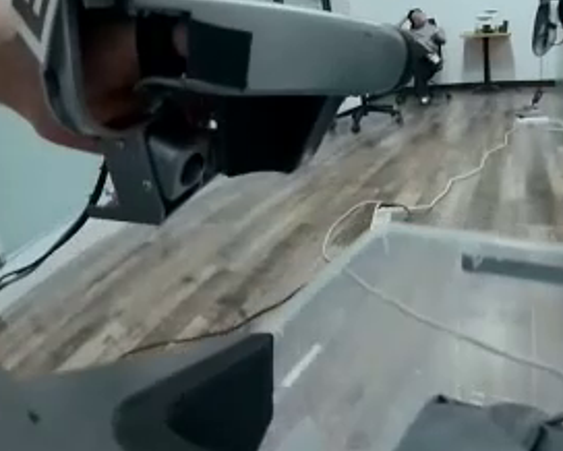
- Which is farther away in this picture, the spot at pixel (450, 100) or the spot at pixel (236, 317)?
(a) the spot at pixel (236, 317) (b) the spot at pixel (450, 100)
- b
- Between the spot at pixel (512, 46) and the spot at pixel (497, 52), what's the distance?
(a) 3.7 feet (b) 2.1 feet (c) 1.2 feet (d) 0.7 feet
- d
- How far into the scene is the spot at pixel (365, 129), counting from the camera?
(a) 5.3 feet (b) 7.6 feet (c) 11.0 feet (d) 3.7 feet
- b
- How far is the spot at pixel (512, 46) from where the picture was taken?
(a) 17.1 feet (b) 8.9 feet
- b
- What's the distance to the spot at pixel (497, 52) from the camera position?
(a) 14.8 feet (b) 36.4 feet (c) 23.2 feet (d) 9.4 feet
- d
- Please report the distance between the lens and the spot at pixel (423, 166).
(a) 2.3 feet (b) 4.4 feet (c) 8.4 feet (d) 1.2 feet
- b
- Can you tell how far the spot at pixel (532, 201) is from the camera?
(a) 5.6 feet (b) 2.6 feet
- b
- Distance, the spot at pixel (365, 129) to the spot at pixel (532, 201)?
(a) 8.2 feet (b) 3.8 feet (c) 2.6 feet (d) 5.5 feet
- d
